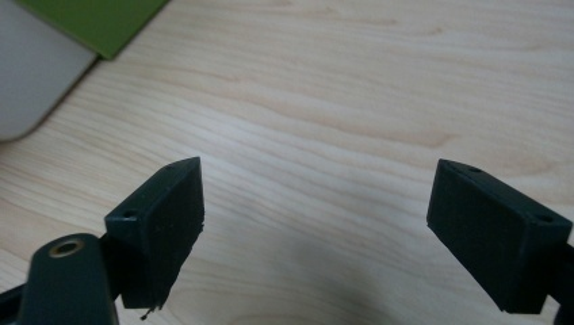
The spot at (x=180, y=188) lies at roughly 0.08 meters from the camera.
Depth-wise, of the spot at (x=358, y=73) and the spot at (x=333, y=150), the nearer is the spot at (x=333, y=150).
The spot at (x=344, y=71) has a depth from the camera of 0.20 meters.
In the real scene, the spot at (x=525, y=252) and the spot at (x=371, y=87) are separated by 0.14 meters, point to point.
The distance from the camera to the spot at (x=136, y=62) comes out to 0.21 meters.
As for the spot at (x=525, y=252) and the spot at (x=371, y=87), the farther away is the spot at (x=371, y=87).
